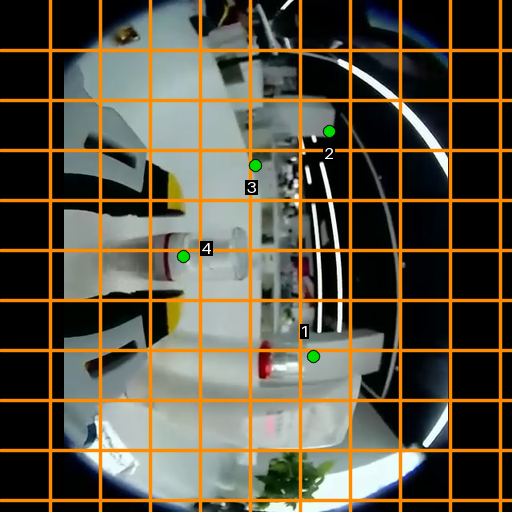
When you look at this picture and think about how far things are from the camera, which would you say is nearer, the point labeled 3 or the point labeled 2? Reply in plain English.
The nearer to the camera, of the point labeled 3 and the point labeled 2, is the point labeled 3.
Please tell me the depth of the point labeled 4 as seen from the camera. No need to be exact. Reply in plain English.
From the lens, the point labeled 4 is about 0.1 meters away.
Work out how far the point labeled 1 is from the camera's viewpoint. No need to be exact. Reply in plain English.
The depth of the point labeled 1 is 2.1 meters.
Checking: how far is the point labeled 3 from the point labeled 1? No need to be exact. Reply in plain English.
The distance from the point labeled 3 to the point labeled 1 is 3.3 meters.
